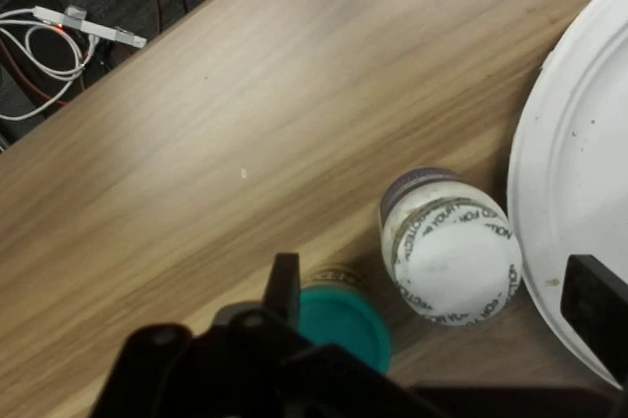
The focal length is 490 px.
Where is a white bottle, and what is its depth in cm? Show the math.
Pixel: (450, 246)
Edges: (389, 272), (506, 217)
Apparent size = sqrt((506 - 389)^2 + (272 - 217)^2) = 129 px
Actual size ≈ 4.0 cm
Depth = focal length * actual size / apparent size = 490 * 4.0 / 129 = 15.2 cm
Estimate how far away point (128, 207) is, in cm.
24.4
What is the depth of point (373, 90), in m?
0.227
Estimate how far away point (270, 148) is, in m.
0.234
